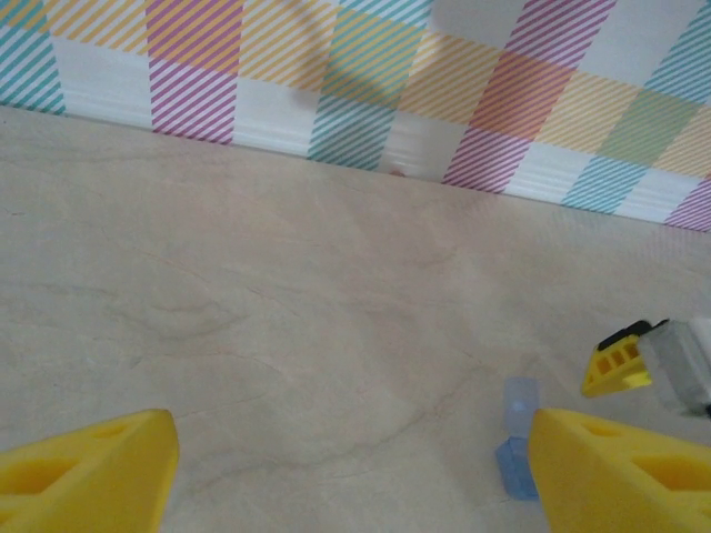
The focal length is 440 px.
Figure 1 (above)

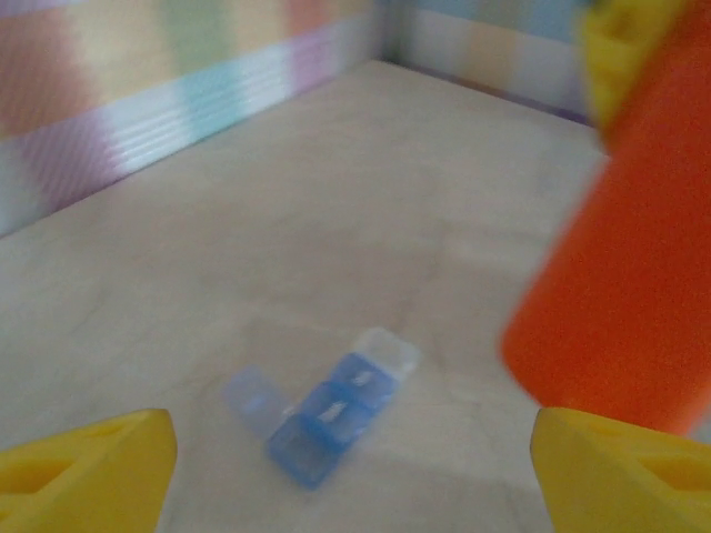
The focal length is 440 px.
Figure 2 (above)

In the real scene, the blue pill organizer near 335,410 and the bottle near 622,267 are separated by 206 mm, point to point.
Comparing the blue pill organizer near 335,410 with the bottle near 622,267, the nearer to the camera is the bottle.
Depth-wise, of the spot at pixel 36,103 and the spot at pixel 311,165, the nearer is the spot at pixel 36,103.
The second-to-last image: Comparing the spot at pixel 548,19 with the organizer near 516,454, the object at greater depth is the spot at pixel 548,19.
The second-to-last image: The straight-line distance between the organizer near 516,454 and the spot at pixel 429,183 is 343 mm.
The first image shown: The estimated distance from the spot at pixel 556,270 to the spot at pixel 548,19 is 261 mm.
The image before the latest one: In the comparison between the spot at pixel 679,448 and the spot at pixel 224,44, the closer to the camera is the spot at pixel 679,448.
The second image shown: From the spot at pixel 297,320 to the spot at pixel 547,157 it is 385 mm.
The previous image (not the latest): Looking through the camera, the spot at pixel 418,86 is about 472 mm away.
